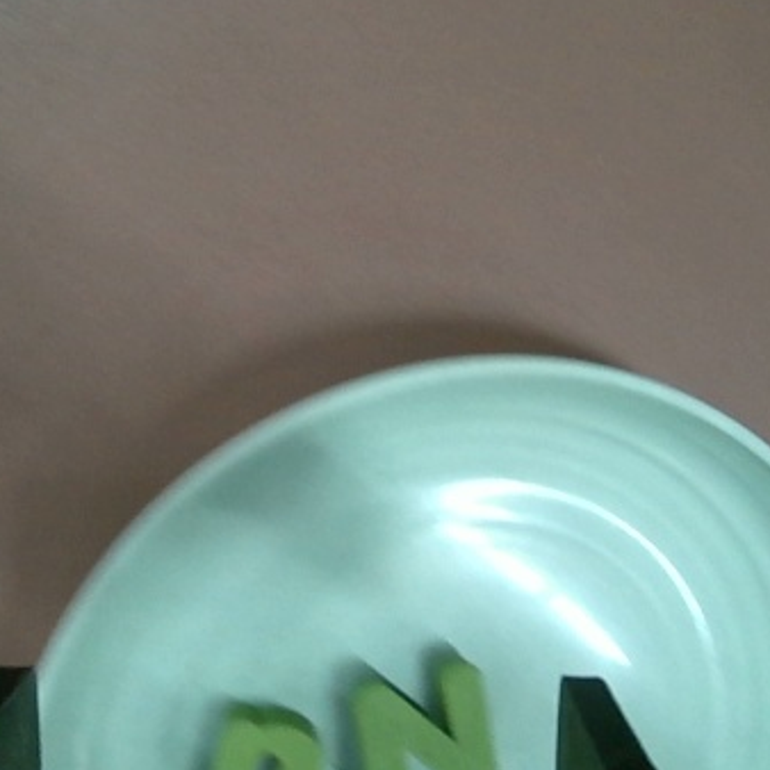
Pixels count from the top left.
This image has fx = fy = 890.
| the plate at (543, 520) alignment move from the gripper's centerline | Right by 5.4 cm, up by 2.6 cm. |
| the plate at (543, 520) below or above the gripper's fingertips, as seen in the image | Above. |
